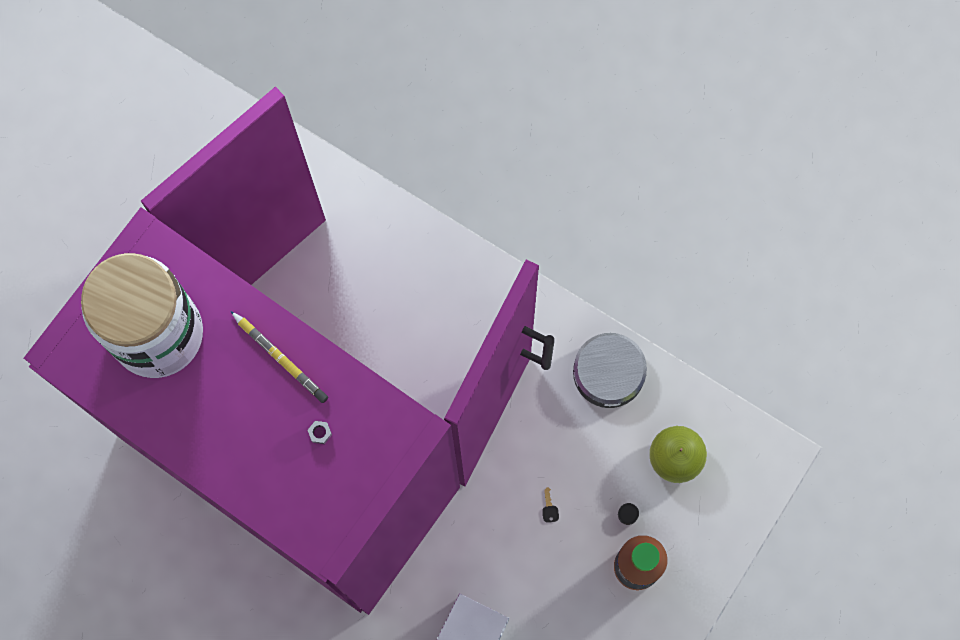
Q1. Which sits closer to the camera, the spot at pixel (141, 629) or the pen at (280, 358), in this frame?
A1. the pen at (280, 358)

Q2. Which sits closer to the camera, the cap at (628, 513) or the nut at (314, 427), in this frame?
A2. the nut

Q3. Which sits closer to the camera, the spot at pixel (250, 282) or the spot at pixel (586, 69), in this frame?
A3. the spot at pixel (250, 282)

